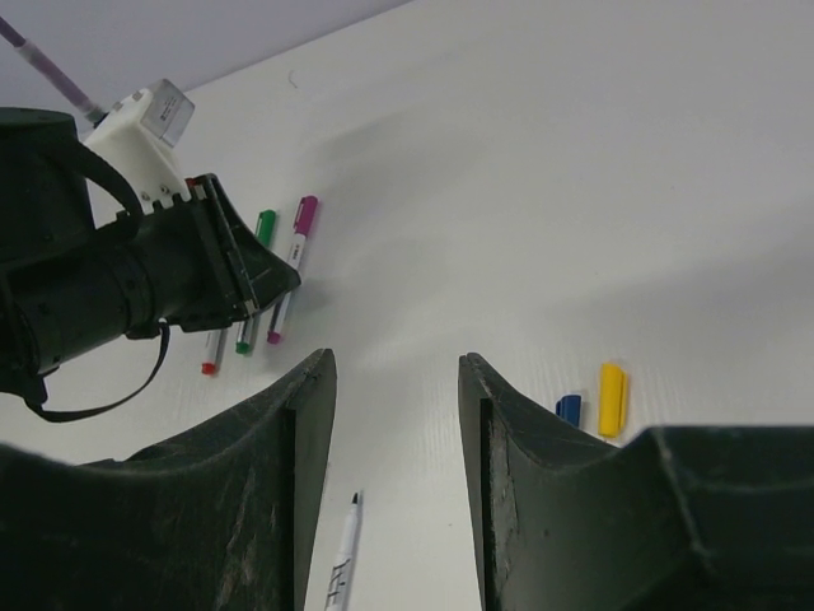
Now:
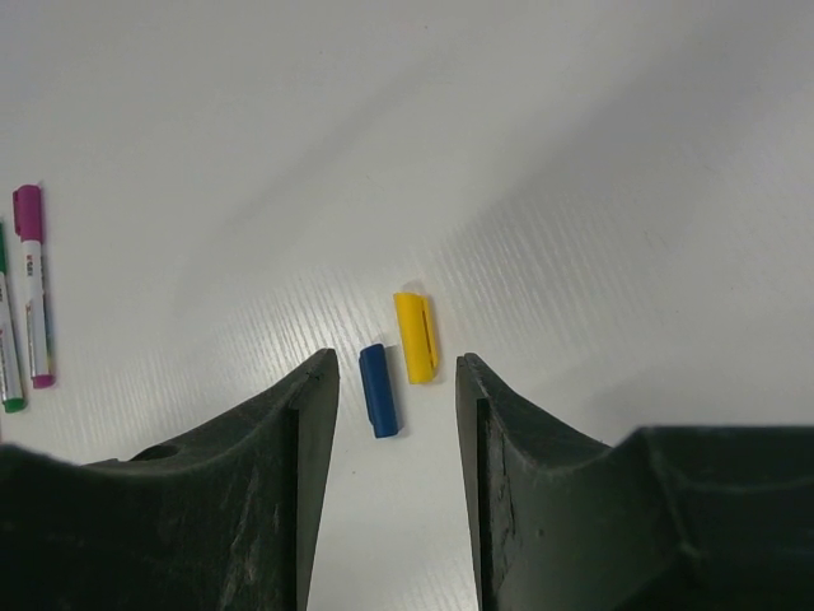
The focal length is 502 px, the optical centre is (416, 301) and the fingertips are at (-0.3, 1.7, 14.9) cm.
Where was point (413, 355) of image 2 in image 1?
[606, 414]
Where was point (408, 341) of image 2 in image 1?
[605, 403]
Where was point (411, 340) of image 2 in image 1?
[607, 403]
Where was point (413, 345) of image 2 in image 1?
[608, 407]
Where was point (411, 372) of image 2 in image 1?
[601, 426]
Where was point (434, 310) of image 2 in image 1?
[629, 385]
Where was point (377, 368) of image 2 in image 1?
[574, 413]
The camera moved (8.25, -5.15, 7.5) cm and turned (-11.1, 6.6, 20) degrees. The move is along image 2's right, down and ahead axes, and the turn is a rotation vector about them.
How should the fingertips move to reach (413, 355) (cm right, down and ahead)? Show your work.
Match in image 1: (606, 414)
Lens distortion: small
With the camera's turn undone = (606, 414) rotated by (11.1, -6.6, -20) degrees = (551, 256)
Disparity in x = 551 − 413 = 138 px
Pixels from centre = 551 − 416 = 135 px
Depth = (focal length × move right − pixels from centre × move ahead) ÷ disparity = (502 × 8.25 − 135 × 7.5) ÷ 138 = (4141.5 − 1012.5) ÷ 138 = 3129 ÷ 138 = 22.7 cm
Right of the camera = (x − centre x) × depth ÷ focal length = (413 − 416) × 22.7 ÷ 502 = -0.1 cm
Down from the camera = (y − centre y) × depth ÷ focal length = (355 − 301) × 22.7 ÷ 502 = 2.4 cm
Offset = (right, down, depth) − fingertips = (-0.1, 2.4, 22.7) − (-0.3, 1.7, 14.9) = (0.2, 0.7, 7.8) cm
Between the fingers? no
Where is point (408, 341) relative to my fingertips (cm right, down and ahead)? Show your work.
Match in image 1: (605, 403)
Lens distortion: small
With the camera's turn undone = (605, 403) rotated by (11.1, -6.6, -20) degrees = (547, 247)
Disparity in x = 547 − 408 = 139 px
Pixels from centre = 547 − 416 = 131 px
Depth = (focal length × move right − pixels from centre × move ahead) ÷ disparity = (502 × 8.25 − 131 × 7.5) ÷ 139 = (4141.5 − 982.5) ÷ 139 = 3159 ÷ 139 = 22.7 cm
Right of the camera = (x − centre x) × depth ÷ focal length = (408 − 416) × 22.7 ÷ 502 = -0.4 cm
Down from the camera = (y − centre y) × depth ÷ focal length = (341 − 301) × 22.7 ÷ 502 = 1.8 cm
Offset = (right, down, depth) − fingertips = (-0.4, 1.8, 22.7) − (-0.3, 1.7, 14.9) = (-0.1, 0.1, 7.8) cm
Between the fingers? no
